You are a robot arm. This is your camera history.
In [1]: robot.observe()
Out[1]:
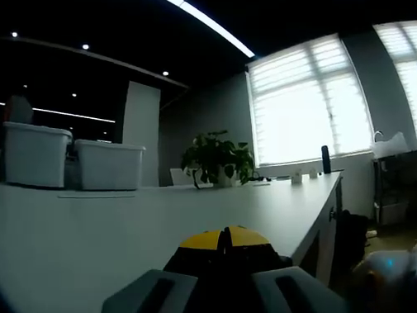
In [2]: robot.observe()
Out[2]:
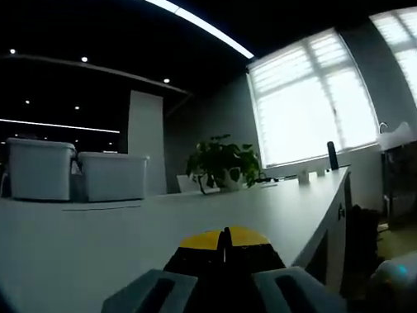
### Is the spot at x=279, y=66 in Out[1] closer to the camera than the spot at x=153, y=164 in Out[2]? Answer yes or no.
Yes.

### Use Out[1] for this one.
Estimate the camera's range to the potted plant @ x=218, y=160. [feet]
~3.0 feet.

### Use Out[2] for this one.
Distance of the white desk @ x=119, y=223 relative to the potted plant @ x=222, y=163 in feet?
~2.1 feet.

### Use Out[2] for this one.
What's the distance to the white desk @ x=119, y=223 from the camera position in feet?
~1.1 feet.

